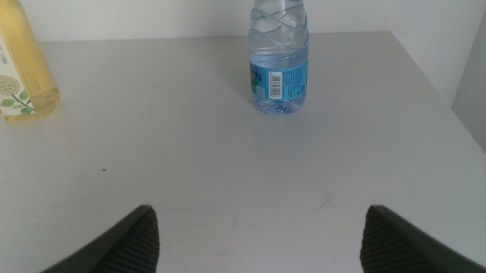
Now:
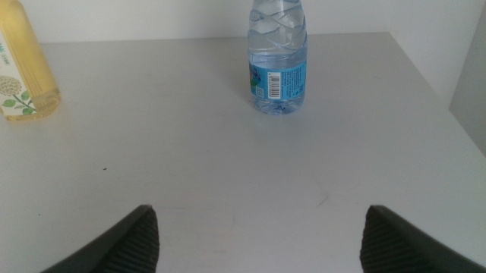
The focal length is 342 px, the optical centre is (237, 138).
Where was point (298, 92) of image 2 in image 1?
[299, 91]
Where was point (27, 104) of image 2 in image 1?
[26, 103]
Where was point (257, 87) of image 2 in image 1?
[257, 87]
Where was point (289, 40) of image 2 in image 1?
[291, 39]
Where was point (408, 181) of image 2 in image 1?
[411, 182]
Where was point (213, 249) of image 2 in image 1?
[213, 252]
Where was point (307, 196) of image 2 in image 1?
[308, 197]
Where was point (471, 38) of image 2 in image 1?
[474, 37]
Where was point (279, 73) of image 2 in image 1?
[280, 73]
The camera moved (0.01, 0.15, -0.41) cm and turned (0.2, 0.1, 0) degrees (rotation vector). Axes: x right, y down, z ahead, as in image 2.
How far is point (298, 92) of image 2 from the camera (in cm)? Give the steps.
In image 1: (299, 91)
Lens distortion: small
Without the rotation = (299, 91) rotated by (-0.2, -0.1, 0) degrees = (298, 92)
Disparity in x = 298 - 298 = 0 px, too small to triangulate
Depth by eye ≈ 39.3 cm
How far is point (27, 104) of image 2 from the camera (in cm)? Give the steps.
In image 1: (26, 103)
Lens distortion: small
Without the rotation = (26, 103) rotated by (-0.2, -0.1, 0) degrees = (25, 104)
Disparity in x = 25 - 27 = -2 px, too small to triangulate
Depth by eye ≈ 41.5 cm
